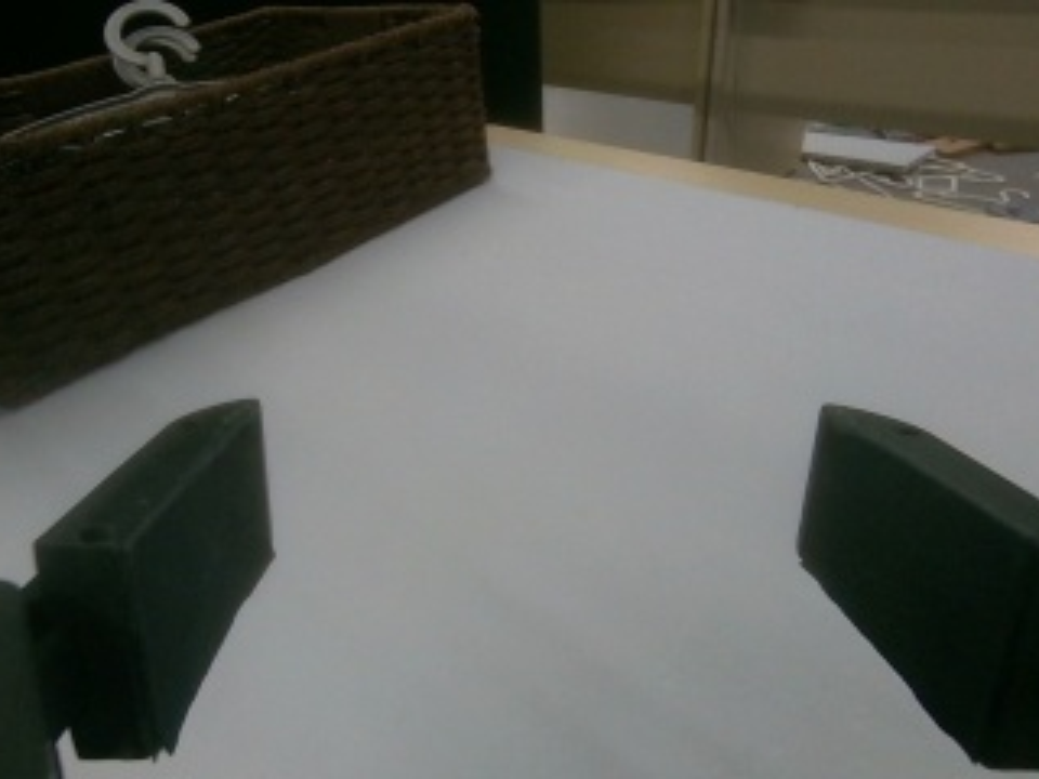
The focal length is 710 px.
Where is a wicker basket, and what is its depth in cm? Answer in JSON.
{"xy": [82, 235], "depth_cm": 35.4}
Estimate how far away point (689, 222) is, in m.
0.457
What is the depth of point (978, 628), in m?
0.071
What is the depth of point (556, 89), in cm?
210.7
